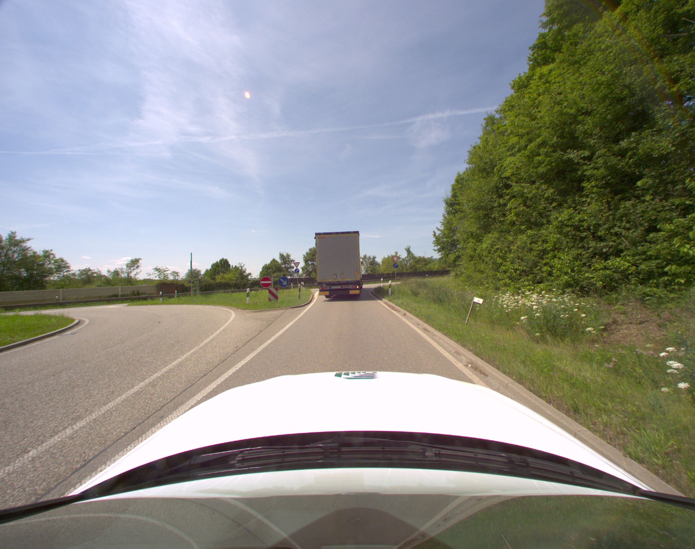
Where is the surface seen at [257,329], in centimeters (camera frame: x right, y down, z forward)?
(-272, 160, 741)

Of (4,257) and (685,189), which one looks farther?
(4,257)

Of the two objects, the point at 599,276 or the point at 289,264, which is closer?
the point at 599,276

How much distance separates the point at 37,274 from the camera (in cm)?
3334

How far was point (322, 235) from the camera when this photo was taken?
1502 cm

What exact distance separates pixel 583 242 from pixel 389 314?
6.31m

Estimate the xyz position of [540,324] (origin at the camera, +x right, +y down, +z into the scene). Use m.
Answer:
(4.44, 1.20, 6.15)

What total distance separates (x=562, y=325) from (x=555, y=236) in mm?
3928

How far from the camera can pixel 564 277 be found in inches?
313

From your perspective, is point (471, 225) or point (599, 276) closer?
point (599, 276)

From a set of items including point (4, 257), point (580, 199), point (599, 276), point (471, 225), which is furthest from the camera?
point (4, 257)

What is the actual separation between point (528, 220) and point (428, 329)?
7.78 m

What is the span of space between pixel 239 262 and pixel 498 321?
46367 millimetres

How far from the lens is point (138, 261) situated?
3910cm

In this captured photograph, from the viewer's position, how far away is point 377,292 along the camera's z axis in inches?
717

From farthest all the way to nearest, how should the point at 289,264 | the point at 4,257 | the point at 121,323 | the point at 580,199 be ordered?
1. the point at 289,264
2. the point at 4,257
3. the point at 121,323
4. the point at 580,199

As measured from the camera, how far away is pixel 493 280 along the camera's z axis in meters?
15.5

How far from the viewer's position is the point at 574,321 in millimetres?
5714

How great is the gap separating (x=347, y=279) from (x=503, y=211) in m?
8.84

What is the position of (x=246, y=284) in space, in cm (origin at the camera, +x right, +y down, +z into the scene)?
(-1639, 180, 4034)

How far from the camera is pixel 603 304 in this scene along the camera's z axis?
5956 millimetres

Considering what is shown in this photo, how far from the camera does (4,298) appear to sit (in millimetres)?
27902

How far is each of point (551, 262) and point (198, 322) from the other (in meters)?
12.4
